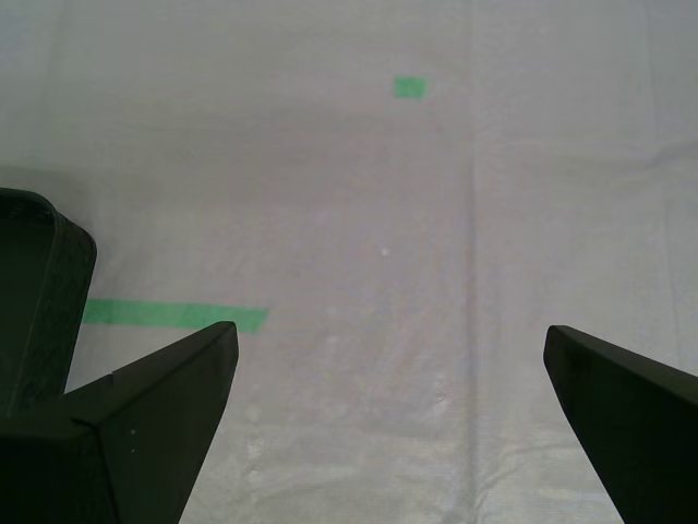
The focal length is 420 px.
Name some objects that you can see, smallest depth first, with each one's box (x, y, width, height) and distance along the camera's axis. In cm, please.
- black plastic bin: [0, 189, 96, 228]; 26.6 cm
- green tape strip: [83, 299, 185, 34]; 31.8 cm
- green tape strip: [394, 76, 32, 23]; 36.9 cm

